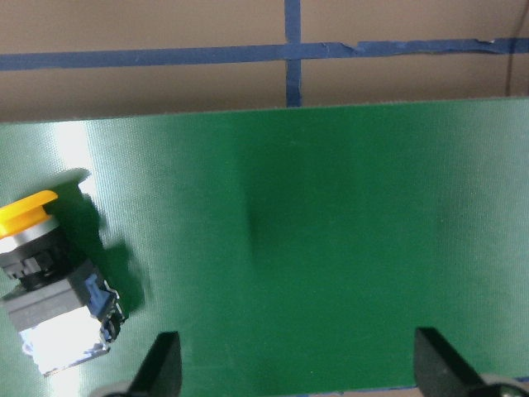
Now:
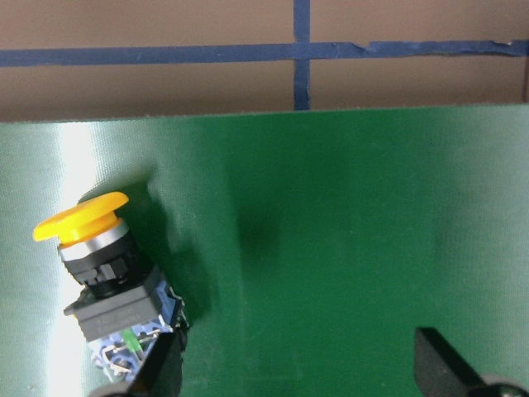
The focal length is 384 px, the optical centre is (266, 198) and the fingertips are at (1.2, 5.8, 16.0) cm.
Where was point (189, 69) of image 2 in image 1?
[185, 70]
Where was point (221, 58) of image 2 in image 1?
[215, 59]
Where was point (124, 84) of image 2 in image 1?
[122, 85]
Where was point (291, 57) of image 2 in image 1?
[283, 57]
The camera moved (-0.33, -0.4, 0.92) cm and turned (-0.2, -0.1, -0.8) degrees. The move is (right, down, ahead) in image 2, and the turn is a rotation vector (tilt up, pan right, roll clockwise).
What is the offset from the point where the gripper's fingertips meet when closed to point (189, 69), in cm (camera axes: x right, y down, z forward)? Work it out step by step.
Match in image 1: (185, 70)
Lens distortion: small
Corrected for the turn = (185, 70) rotated by (0.2, 0.1, 0.8) degrees = (187, 67)
Parallax in x = 187 - 189 = -2 px, too small to triangulate
Estimated depth: about 23.9 cm
Right of the camera = (x - centre x) * depth / focal length = (189 - 266) * 23.9 / 384 = -4.8 cm
Down from the camera = (y - centre y) * depth / focal length = (69 - 198) * 23.9 / 384 = -8.0 cm
Offset = (right, down, depth) - fingertips = (-4.8, -8.0, 23.9) - (1.2, 5.8, 16.0) = (-6.0, -13.8, 7.9) cm
Between the fingers? no
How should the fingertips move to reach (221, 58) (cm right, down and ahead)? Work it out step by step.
Match in image 1: (215, 59)
Lens distortion: small
Corrected for the turn = (215, 59) rotated by (0.2, 0.1, 0.8) degrees = (218, 57)
Parallax in x = 218 - 221 = -3 px, too small to triangulate
Estimated depth: about 23.8 cm
Right of the camera = (x - centre x) * depth / focal length = (221 - 266) * 23.8 / 384 = -2.8 cm
Down from the camera = (y - centre y) * depth / focal length = (58 - 198) * 23.8 / 384 = -8.7 cm
Offset = (right, down, depth) - fingertips = (-2.8, -8.7, 23.8) - (1.2, 5.8, 16.0) = (-4.0, -14.5, 7.8) cm
Between the fingers? no
